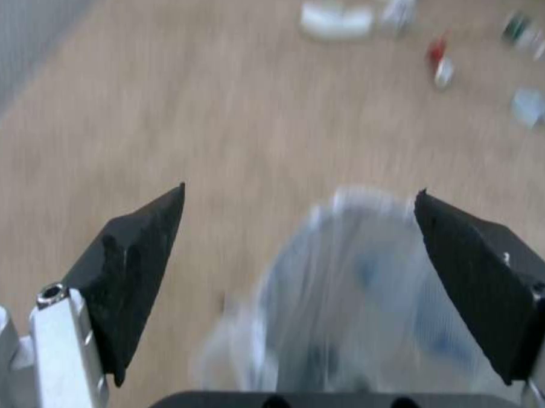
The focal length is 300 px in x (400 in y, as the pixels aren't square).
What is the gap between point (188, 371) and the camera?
409 millimetres

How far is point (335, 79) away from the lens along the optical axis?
2.624ft

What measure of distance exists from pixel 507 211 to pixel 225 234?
0.609 meters

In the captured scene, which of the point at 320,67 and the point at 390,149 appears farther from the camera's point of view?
the point at 320,67

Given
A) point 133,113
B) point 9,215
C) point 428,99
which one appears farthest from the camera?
point 428,99

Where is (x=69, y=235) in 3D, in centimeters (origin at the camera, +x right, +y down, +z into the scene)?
(-33.0, 3.9, 48.2)

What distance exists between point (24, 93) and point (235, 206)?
50.3cm

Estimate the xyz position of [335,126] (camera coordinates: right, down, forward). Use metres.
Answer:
(0.150, -0.139, 0.702)

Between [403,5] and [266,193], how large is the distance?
2.890ft

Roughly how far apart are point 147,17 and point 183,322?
0.702 m

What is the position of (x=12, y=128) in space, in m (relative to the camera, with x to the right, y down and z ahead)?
(-0.507, -0.111, 0.578)

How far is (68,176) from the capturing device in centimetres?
53.8

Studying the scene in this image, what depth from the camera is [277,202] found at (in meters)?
0.566

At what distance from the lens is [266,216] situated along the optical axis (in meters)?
0.548

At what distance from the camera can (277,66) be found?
0.797m

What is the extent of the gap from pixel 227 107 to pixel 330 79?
0.297 meters

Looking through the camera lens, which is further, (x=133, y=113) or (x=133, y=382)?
(x=133, y=113)

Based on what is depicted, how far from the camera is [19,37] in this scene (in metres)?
0.728

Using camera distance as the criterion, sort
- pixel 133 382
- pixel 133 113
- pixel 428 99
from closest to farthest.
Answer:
pixel 133 382 < pixel 133 113 < pixel 428 99

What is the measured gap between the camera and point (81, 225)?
1.622 feet

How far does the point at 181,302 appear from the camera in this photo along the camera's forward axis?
459mm

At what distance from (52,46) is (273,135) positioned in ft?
1.885

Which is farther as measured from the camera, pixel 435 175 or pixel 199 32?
pixel 199 32
